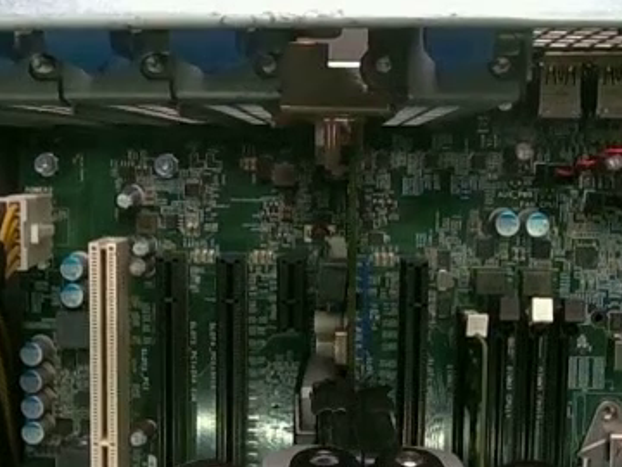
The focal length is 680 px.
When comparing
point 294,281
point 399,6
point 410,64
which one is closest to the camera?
point 399,6

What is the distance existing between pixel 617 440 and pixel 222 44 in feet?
0.65

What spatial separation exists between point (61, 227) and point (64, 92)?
12.2 cm

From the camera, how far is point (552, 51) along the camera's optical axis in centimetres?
18.5

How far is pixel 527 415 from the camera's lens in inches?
9.17

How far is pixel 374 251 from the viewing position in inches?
9.09

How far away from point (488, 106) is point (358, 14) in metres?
0.06

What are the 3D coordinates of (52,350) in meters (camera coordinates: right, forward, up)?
(-0.089, 0.238, -0.040)

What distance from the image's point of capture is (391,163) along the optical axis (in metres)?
0.23

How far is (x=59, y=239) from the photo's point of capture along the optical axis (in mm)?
235

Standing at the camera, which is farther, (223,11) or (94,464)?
(94,464)

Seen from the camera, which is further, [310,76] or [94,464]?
[94,464]

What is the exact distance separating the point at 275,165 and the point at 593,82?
0.10 metres

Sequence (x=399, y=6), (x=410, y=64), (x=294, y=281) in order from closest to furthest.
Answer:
(x=399, y=6) < (x=410, y=64) < (x=294, y=281)

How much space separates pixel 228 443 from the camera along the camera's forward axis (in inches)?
9.40

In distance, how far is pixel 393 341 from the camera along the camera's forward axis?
0.765ft

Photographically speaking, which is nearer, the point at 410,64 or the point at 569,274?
the point at 410,64

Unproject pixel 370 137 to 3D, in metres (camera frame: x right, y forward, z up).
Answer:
(0.020, 0.227, 0.032)

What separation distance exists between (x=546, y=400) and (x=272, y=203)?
0.374 feet

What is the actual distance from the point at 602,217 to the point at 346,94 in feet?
0.46

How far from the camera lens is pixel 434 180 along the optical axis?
0.23m

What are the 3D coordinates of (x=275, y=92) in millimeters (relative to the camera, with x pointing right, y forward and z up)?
(-6, 121, 25)

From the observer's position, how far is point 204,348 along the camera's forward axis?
0.776ft
